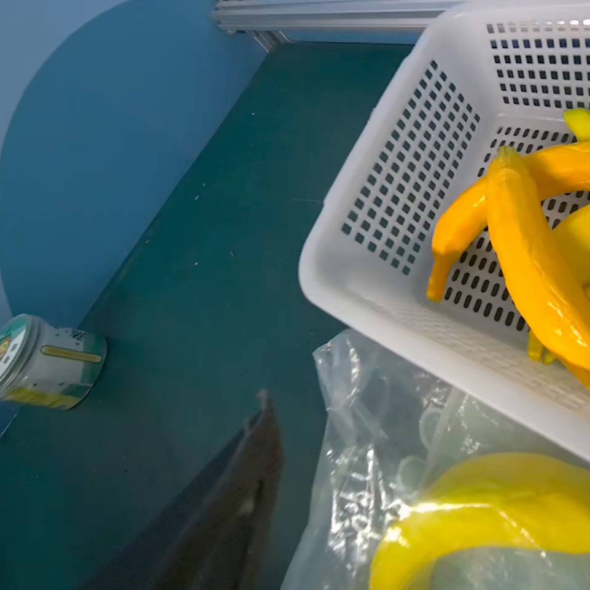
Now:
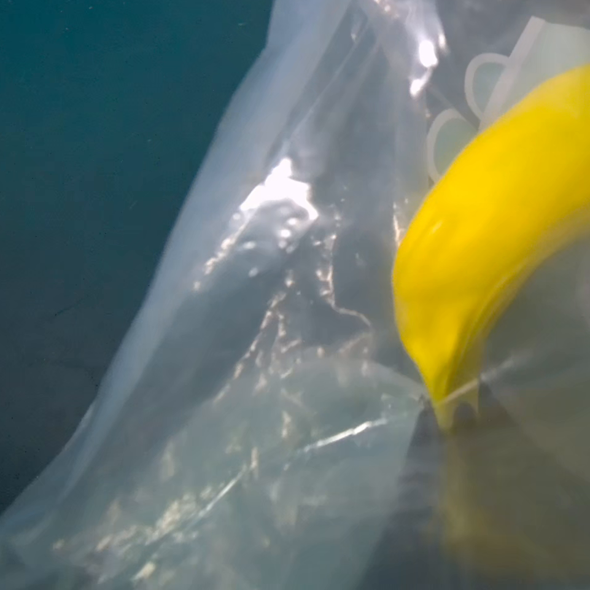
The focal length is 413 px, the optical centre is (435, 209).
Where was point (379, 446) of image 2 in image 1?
out of view
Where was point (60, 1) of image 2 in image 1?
[212, 293]
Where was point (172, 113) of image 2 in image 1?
[276, 397]
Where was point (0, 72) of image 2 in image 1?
[187, 349]
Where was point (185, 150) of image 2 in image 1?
[284, 426]
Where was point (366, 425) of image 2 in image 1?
out of view
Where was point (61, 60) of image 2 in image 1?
[217, 345]
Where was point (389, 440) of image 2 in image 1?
out of view
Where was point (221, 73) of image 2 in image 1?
[299, 370]
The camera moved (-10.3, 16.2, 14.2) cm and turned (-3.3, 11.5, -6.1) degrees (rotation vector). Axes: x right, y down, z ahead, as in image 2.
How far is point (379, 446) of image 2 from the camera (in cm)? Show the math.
Same point in image 1: out of view, so can't triangulate
Depth ≈ 12.4 cm
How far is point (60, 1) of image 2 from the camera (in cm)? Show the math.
Same point in image 1: (212, 293)
Lens distortion: small, but non-square pixels can throw off triangulation
Depth ≈ 27.7 cm
